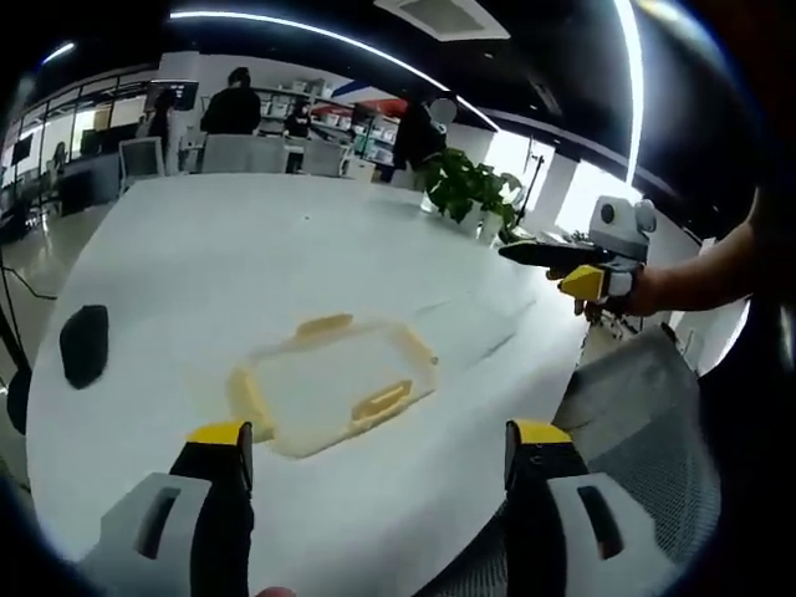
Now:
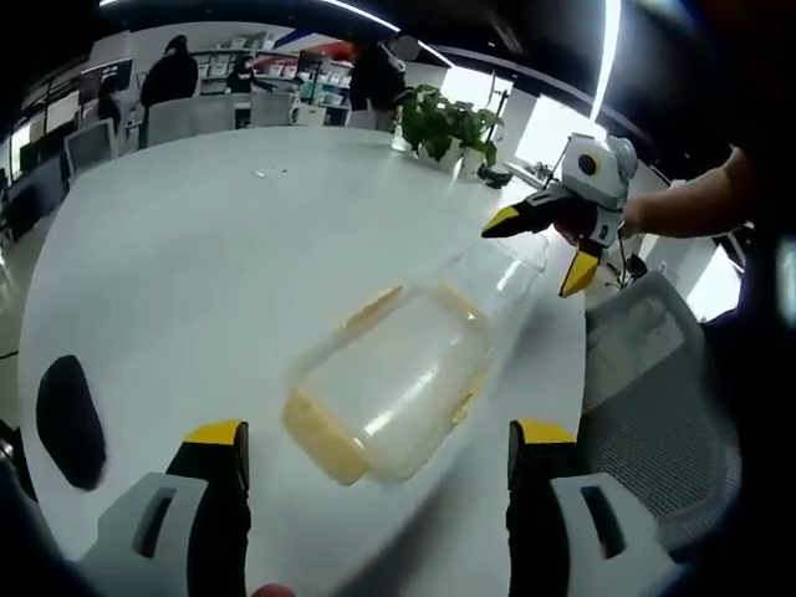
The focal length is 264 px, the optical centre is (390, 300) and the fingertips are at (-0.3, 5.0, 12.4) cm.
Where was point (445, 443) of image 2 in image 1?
[352, 444]
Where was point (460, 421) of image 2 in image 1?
[367, 428]
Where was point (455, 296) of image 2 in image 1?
[409, 336]
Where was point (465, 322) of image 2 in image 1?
[411, 359]
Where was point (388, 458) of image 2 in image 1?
[290, 437]
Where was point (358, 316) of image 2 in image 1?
[306, 330]
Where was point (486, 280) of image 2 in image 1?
[455, 329]
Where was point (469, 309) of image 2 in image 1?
[419, 349]
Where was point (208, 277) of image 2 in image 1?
[224, 283]
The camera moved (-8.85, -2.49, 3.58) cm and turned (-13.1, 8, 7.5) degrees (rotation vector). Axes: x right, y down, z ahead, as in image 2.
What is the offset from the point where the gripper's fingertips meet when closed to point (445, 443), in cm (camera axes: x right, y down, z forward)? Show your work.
Match in image 1: (352, 444)
Lens distortion: too large to triangulate
Estimated depth ≈ 16.2 cm
Right of the camera ≈ 3.9 cm
Down from the camera ≈ 10.0 cm
From the fingertips = (right, down, depth) - fingertips = (3.9, 10.0, 16.2) - (-0.3, 5.0, 12.4) = (4.2, 5.0, 3.8) cm
Between the fingers? no
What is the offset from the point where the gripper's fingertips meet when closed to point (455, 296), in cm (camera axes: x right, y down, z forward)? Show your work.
Match in image 1: (409, 336)
Lens distortion: small
Without the rotation = (409, 336) rotated by (13.1, -8, -7.5) degrees = (373, 275)
Parallax in x = 373 - 455 = -82 px
Pixels from centre = 373 - 390 = -17 px
Depth = (focal length × move right - pixels from centre × move ahead) / parallax = (264 × (-8.85) - (-17) × 3.58) / (-82) = (-2336.4 - (-60.86)) / (-82) = -2275.54 / (-82) = 27.8 cm
Right of the camera ≈ 7.1 cm
Down from the camera ≈ -0.4 cm
From the fingertips = (right, down, depth) - fingertips = (7.1, -0.4, 27.8) - (-0.3, 5.0, 12.4) = (7.4, -5.4, 15.4) cm
Between the fingers? no
